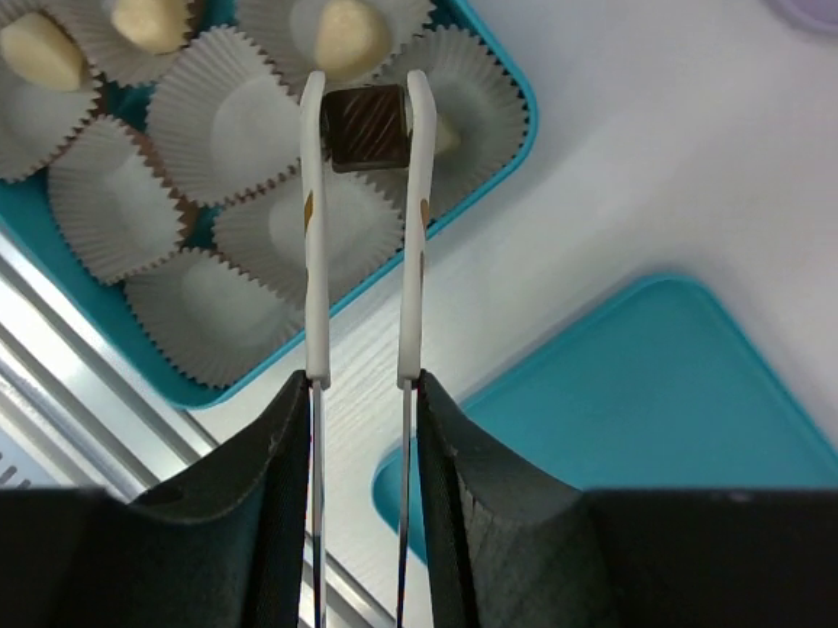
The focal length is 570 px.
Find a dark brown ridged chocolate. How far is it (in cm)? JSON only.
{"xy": [366, 132], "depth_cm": 16.9}
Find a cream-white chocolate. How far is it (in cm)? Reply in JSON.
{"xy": [36, 51], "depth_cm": 23.0}
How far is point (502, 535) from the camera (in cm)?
4.4
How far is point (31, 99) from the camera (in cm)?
25.5
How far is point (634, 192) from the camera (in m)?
0.239
